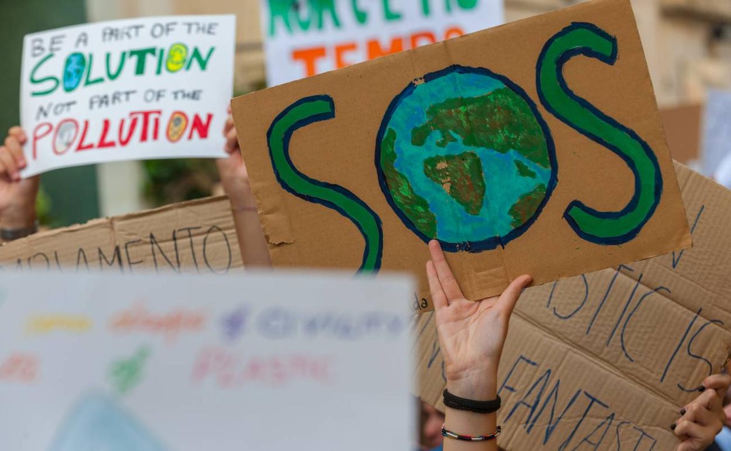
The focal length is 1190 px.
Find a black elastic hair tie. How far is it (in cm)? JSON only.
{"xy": [471, 403], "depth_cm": 128.8}
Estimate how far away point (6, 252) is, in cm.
162.4
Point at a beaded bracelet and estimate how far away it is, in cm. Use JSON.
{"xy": [469, 437], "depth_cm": 128.3}
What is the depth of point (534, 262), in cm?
136.4
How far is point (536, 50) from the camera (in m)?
1.359
